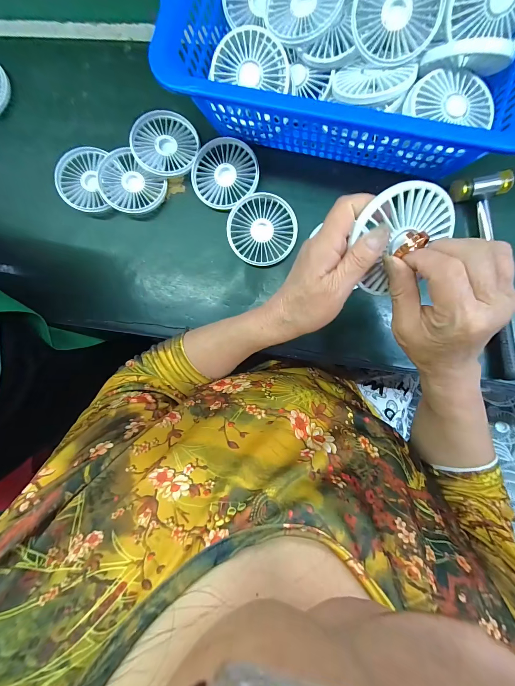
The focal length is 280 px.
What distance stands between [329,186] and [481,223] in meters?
0.190

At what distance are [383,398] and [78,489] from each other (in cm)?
49.2

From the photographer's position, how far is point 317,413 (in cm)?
26.5

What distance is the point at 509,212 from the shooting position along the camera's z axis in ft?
1.118

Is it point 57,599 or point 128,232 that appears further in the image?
point 128,232

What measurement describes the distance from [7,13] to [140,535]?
4.738 feet

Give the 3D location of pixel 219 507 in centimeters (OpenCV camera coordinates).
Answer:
(-2.4, 10.2, 17.2)

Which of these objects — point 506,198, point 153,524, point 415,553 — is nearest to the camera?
point 153,524

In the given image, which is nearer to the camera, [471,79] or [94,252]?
[471,79]

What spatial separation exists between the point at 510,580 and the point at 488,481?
0.097 m

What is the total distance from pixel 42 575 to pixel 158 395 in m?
0.153

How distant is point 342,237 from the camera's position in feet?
0.686

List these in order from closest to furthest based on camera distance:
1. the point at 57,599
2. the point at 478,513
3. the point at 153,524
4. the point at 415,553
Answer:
the point at 57,599 < the point at 153,524 < the point at 415,553 < the point at 478,513

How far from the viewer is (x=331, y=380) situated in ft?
1.338

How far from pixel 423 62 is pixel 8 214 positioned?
0.554m

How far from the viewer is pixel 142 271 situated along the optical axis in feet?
1.262

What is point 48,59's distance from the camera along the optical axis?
408mm

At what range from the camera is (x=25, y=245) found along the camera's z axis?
1.290ft

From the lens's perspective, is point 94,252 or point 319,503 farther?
point 94,252

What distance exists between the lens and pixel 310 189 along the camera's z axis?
1.248 ft

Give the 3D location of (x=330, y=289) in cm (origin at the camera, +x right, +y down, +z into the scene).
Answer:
(5.5, -4.1, 20.9)

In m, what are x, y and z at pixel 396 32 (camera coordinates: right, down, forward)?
(0.145, -0.323, 0.288)

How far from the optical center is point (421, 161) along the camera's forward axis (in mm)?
309
